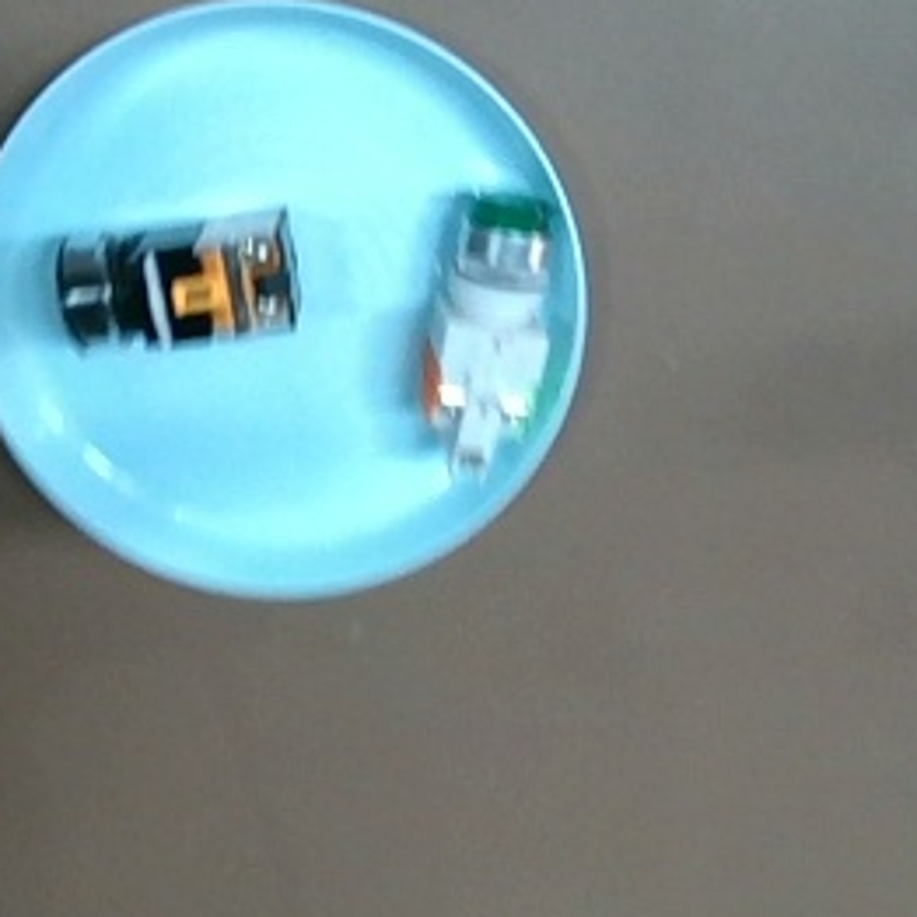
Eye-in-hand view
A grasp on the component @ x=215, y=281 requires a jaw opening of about 3 cm.
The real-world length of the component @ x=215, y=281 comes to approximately 7 cm.
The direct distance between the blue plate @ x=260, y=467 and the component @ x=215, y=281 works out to 8 cm.
